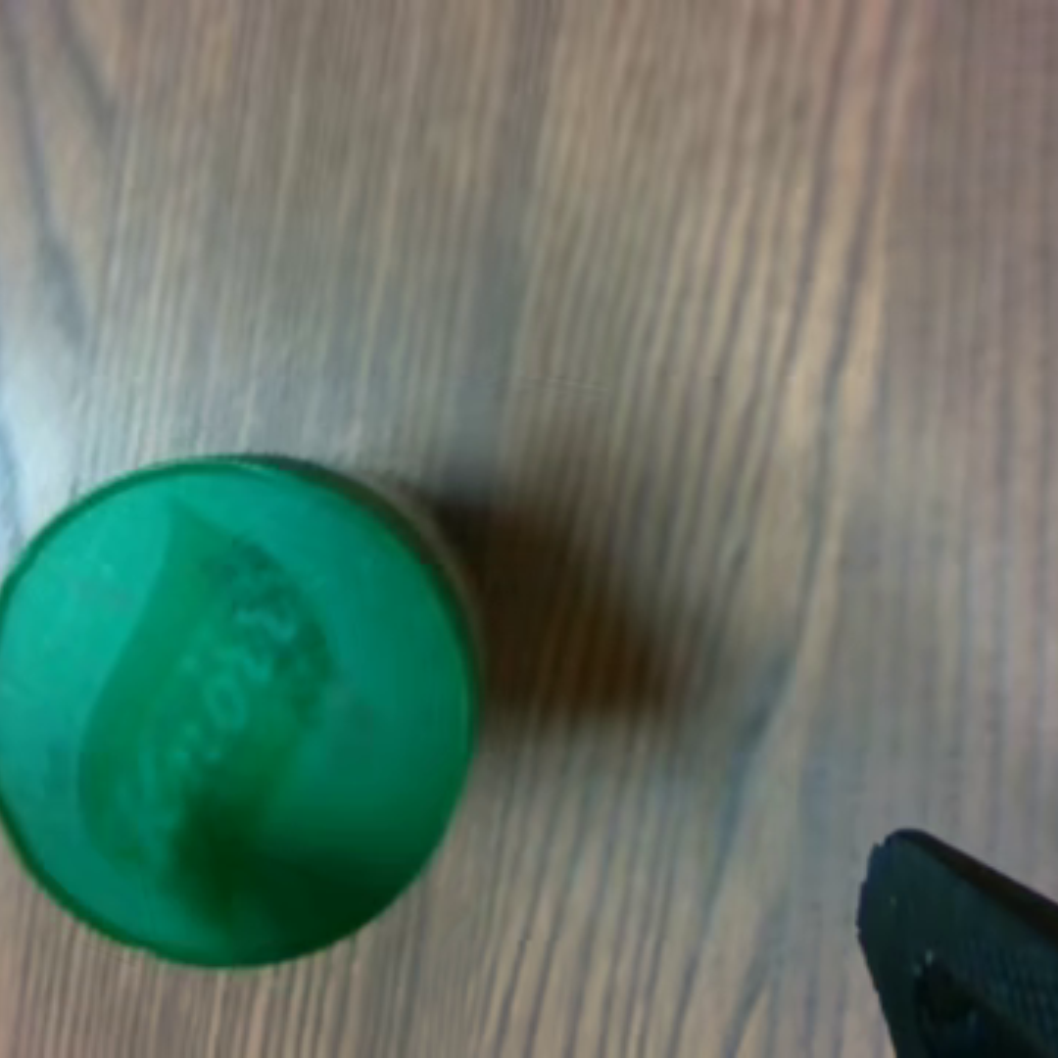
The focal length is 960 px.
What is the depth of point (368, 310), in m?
0.203
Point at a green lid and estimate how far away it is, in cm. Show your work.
Position in the image: (227, 692)
Edge pixels: (174, 959), (273, 463)
Size in the image = sqrt((273 - 174)^2 + (959 - 463)^2) = 506 px
True size: about 6.2 cm
Depth = focal length * true size / size in the image = 960 * 6.2 / 506 = 11.8 cm
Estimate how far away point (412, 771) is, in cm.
11.4
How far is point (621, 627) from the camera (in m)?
0.199
